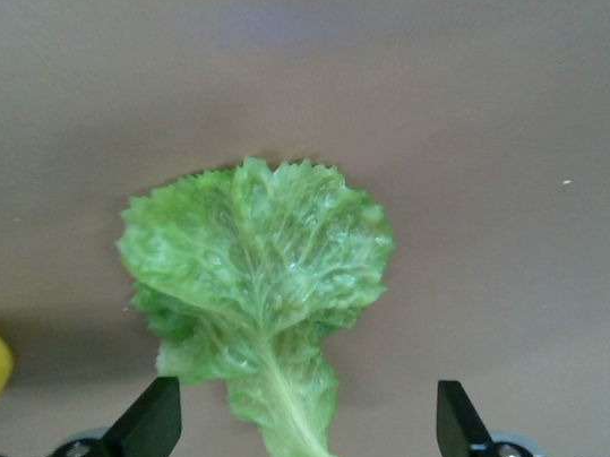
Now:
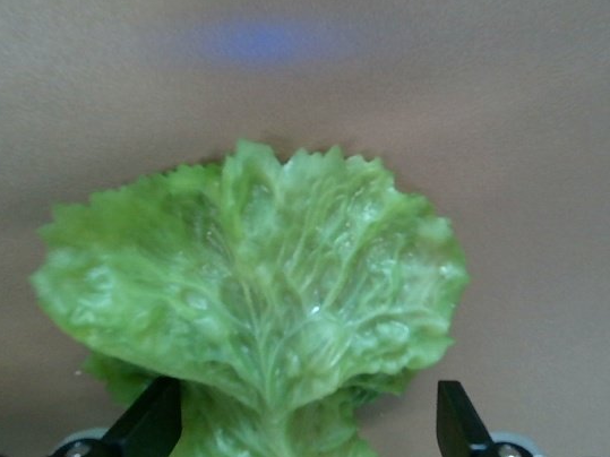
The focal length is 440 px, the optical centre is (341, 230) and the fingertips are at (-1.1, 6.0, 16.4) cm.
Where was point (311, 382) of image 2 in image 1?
[290, 312]
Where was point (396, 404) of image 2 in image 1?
[347, 335]
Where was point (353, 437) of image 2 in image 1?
[318, 355]
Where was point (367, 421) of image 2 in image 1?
[328, 347]
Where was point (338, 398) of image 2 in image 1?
[307, 330]
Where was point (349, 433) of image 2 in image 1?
[314, 352]
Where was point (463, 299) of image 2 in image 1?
[391, 259]
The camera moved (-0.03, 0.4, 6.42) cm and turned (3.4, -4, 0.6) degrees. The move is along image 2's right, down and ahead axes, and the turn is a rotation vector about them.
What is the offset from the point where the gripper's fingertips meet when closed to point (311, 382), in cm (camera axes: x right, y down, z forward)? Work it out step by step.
Match in image 1: (290, 312)
Lens distortion: small
Corrected for the turn = (290, 312) rotated by (-3.4, 4, -0.6) degrees = (321, 339)
Shift in y = 339 - 382 = -43 px
Pixels from centre = 339 - 230 = 109 px
Depth = (focal length × move down - pixels from centre × move ahead) / shift = (440 × 0.4 - 109 × 6.42) / (-43) = (176 - 699.78) / (-43) = -523.78 / (-43) = 12.2 cm
Right of the camera = (x - centre x) × depth / focal length = (311 - 341) × 12.2 / 440 = -0.8 cm
Down from the camera = (y - centre y) × depth / focal length = (382 - 230) × 12.2 / 440 = 4.2 cm
From the fingertips = (right, down, depth) - fingertips = (-0.8, 4.2, 12.2) - (-1.1, 6.0, 16.4) = (0.3, -1.8, -4.2) cm
Would the fingertips close on that exact spot? no
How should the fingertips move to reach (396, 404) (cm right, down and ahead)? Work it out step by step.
Match in image 1: (347, 335)
Lens distortion: small
Corrected for the turn = (347, 335) rotated by (-3.4, 4, -0.6) degrees = (379, 363)
Shift in y = 363 - 404 = -41 px
Pixels from centre = 363 - 230 = 133 px
Depth = (focal length × move down - pixels from centre × move ahead) / shift = (440 × 0.4 - 133 × 6.42) / (-41) = (176 - 853.86) / (-41) = -677.86 / (-41) = 16.5 cm
Right of the camera = (x - centre x) × depth / focal length = (396 - 341) × 16.5 / 440 = 2.1 cm
Down from the camera = (y - centre y) × depth / focal length = (404 - 230) × 16.5 / 440 = 6.5 cm
From the fingertips = (right, down, depth) - fingertips = (2.1, 6.5, 16.5) - (-1.1, 6.0, 16.4) = (3.2, 0.5, 0.1) cm
Would the fingertips close on that exact spot? maybe
